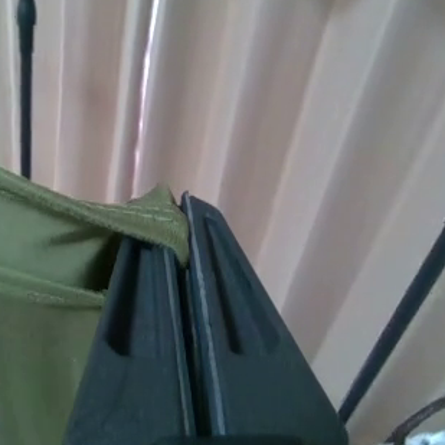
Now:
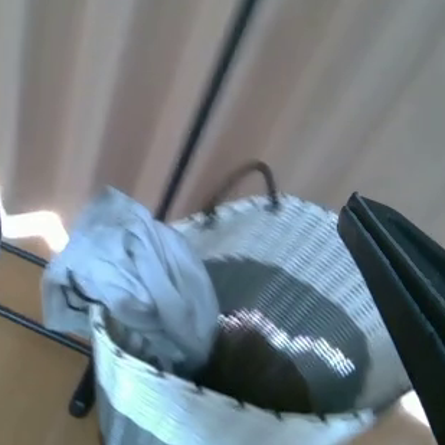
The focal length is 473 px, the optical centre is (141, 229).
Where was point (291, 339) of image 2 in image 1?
out of view
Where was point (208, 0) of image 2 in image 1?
[398, 206]
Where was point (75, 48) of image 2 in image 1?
[260, 234]
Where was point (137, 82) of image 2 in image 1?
[320, 273]
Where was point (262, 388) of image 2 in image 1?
out of view
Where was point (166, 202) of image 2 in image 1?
[346, 409]
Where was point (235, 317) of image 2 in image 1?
out of view
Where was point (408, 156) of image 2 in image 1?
out of view
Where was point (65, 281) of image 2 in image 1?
out of view
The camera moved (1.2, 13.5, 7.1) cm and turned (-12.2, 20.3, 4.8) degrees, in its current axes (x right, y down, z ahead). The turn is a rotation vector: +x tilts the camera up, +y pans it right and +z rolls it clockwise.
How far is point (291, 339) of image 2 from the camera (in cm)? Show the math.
Match in image 1: out of view, so can't triangulate
Depth by eye: about 87.5 cm
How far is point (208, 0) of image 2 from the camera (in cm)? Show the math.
Match in image 1: (398, 206)
Lens distortion: small
With the camera's turn undone = (398, 206) rotated by (12.2, -20.3, -4.8) degrees = (208, 97)
Disparity in y = 97 - 0 = 97 px
Pixels from centre = 97 - 229 = -132 px
Depth = (focal length * move down - pixels from centre * move ahead) / disparity = (473 * 13.5 - (-132) * 7.1) / 97 = (6385.5 - (-937.2)) / 97 = 7322.7 / 97 = 75.5 cm
